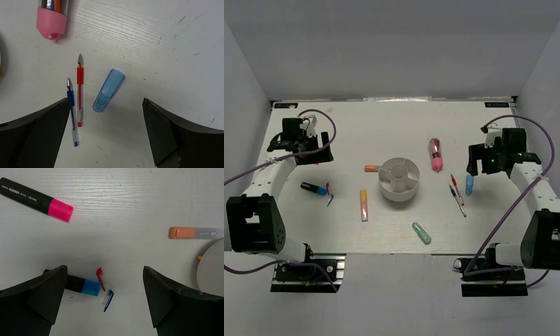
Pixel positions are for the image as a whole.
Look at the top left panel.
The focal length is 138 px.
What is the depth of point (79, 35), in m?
0.237
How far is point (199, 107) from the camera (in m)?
0.239
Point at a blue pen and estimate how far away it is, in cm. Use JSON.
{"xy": [73, 112], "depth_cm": 26.3}
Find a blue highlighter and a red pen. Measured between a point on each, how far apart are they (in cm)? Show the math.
Blue highlighter: pixel (108, 91), depth ≈ 23.8 cm
Red pen: pixel (80, 91), depth ≈ 25.3 cm
Offset across the image ≈ 5.2 cm
Depth offset = 25.3 - 23.8 = 1.5 cm
Straight-line distance = √(offset across the image² + depth offset²) = √(5.2² + 1.5²) = 5.4 cm
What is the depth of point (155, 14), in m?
0.219
